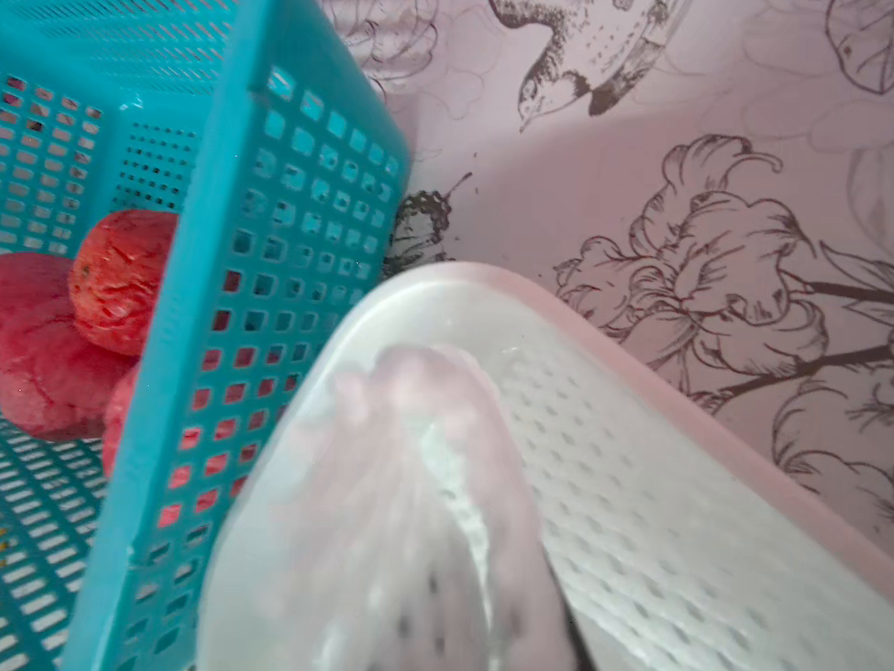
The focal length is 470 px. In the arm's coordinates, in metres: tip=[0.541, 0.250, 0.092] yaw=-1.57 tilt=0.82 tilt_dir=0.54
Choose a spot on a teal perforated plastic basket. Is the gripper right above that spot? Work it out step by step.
Teal perforated plastic basket: at (126, 64)
Going straight down, the gripper lands at: (584, 496)
Offset right in the image ≈ -0.259 m
Offset up in the image ≈ 0.211 m
Image right, in the arm's axes = (cos(yaw), sin(yaw)) = (cos(-1.57), sin(-1.57)) = (0.001, -1.000)
Image up, in the arm's axes = (-sin(yaw), cos(yaw)) = (1.000, 0.001)
Move = offset right · image right + offset up · image up = -0.259 · (0.001, -1.000) + 0.211 · (1.000, 0.001) = (0.211, 0.259) m
Target = tip + move = (0.541, 0.250) + (0.211, 0.259) = (0.752, 0.509) m
Length of the move = √(0.211² + 0.259²) = 0.334 m
Lined up (within 0.02 m)? 0.334 ≥ 0.02, so no
